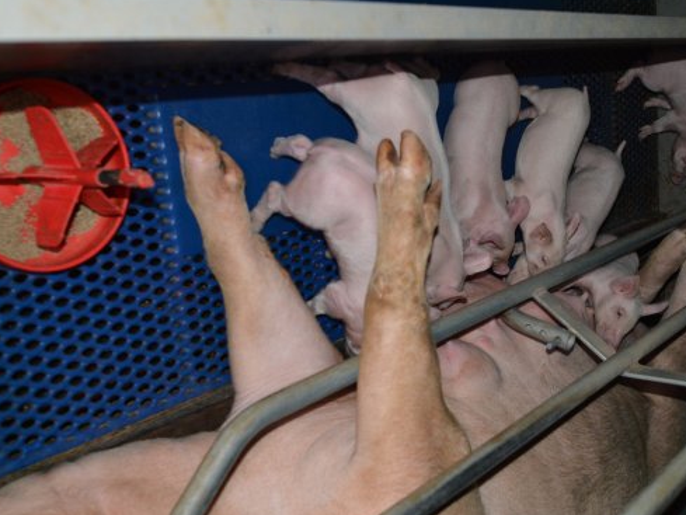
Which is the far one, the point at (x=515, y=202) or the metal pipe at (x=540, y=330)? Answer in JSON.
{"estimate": "point at (x=515, y=202)"}

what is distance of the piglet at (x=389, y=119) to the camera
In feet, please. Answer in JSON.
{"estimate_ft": 4.4}

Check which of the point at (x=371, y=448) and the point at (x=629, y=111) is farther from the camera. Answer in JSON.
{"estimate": "point at (x=629, y=111)"}

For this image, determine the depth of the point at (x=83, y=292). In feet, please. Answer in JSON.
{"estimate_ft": 3.7}

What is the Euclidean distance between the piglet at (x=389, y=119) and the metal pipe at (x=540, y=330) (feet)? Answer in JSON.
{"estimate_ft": 1.2}

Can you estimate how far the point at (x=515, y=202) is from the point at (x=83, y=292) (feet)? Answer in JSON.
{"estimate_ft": 2.4}

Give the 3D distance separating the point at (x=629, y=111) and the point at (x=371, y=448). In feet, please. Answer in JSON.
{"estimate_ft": 4.3}

